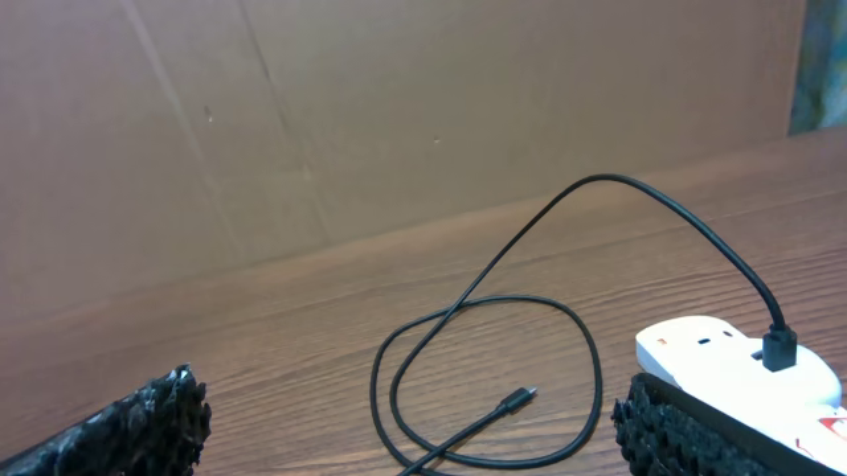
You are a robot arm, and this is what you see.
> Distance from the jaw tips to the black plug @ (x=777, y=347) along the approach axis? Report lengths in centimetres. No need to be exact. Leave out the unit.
10
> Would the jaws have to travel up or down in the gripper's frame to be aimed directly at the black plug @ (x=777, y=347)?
down
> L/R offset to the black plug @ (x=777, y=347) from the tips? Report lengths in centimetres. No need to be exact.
right: 17
